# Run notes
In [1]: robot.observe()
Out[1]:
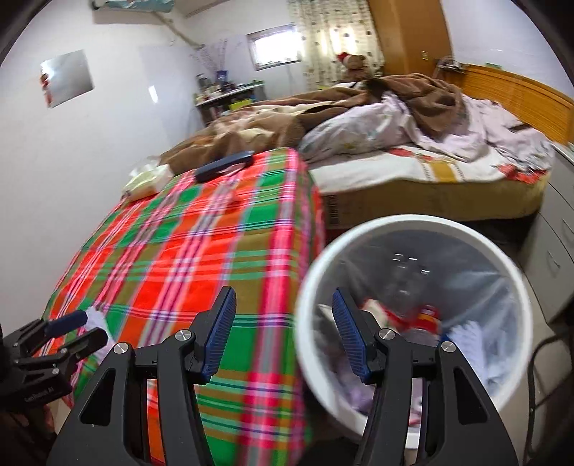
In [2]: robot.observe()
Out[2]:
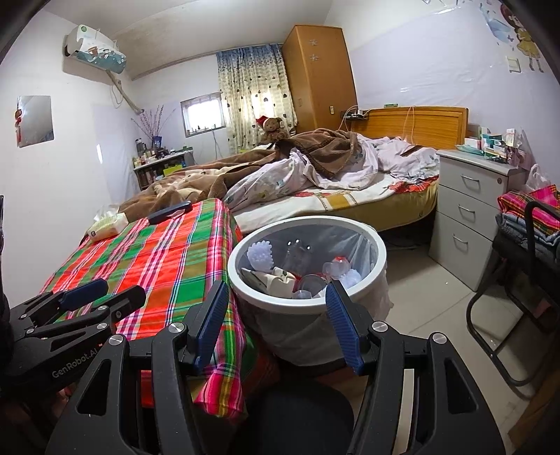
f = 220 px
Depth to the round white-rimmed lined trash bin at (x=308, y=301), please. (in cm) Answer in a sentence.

Relative to the camera, the round white-rimmed lined trash bin at (x=308, y=301) sits at a depth of 22.4 cm.

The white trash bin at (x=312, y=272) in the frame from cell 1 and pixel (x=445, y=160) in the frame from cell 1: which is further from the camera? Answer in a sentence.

When the white trash bin at (x=312, y=272) in the frame from cell 1 and pixel (x=445, y=160) in the frame from cell 1 are compared by camera distance, the farther is pixel (x=445, y=160) in the frame from cell 1.

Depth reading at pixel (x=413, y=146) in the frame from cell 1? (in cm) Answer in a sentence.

The distance from the camera to pixel (x=413, y=146) in the frame from cell 1 is 65.9 cm.

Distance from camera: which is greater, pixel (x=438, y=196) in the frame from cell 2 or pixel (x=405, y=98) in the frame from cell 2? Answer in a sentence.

Of pixel (x=438, y=196) in the frame from cell 2 and pixel (x=405, y=98) in the frame from cell 2, the one with the larger depth is pixel (x=405, y=98) in the frame from cell 2.

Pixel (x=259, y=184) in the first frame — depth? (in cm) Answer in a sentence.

Measured from the camera, pixel (x=259, y=184) in the first frame is 39.4 cm away.

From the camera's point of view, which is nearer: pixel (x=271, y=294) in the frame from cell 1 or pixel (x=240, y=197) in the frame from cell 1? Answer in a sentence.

Looking at pixel (x=271, y=294) in the frame from cell 1 and pixel (x=240, y=197) in the frame from cell 1, what sits nearer the lens is pixel (x=271, y=294) in the frame from cell 1.

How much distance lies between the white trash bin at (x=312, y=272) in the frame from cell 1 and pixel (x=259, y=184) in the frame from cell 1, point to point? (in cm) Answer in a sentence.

The vector from the white trash bin at (x=312, y=272) in the frame from cell 1 to pixel (x=259, y=184) in the frame from cell 1 has a length of 23.9 cm.

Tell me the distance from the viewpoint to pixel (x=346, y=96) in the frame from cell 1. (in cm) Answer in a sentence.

The picture puts pixel (x=346, y=96) in the frame from cell 1 at a depth of 119.8 cm.

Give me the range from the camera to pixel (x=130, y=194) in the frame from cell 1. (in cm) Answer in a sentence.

Pixel (x=130, y=194) in the frame from cell 1 is at a depth of 51.3 cm.

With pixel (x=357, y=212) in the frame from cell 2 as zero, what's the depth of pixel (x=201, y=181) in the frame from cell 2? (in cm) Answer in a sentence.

Measured from the camera, pixel (x=201, y=181) in the frame from cell 2 sits behind pixel (x=357, y=212) in the frame from cell 2 by 23.1 cm.

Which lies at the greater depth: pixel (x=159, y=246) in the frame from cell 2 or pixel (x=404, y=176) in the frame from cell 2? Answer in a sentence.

As for pixel (x=159, y=246) in the frame from cell 2 and pixel (x=404, y=176) in the frame from cell 2, the farther away is pixel (x=404, y=176) in the frame from cell 2.

